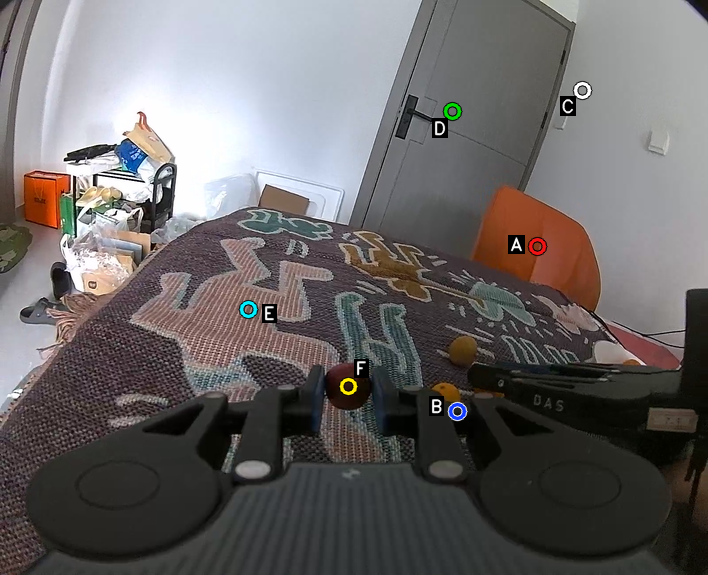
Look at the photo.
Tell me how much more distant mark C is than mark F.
99.0 centimeters

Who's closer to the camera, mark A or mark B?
mark B

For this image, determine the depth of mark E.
25.8 centimeters

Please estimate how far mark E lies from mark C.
187.5 centimeters

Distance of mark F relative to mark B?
5.1 centimeters

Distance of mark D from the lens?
143.7 centimeters

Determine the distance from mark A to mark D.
101.7 centimeters

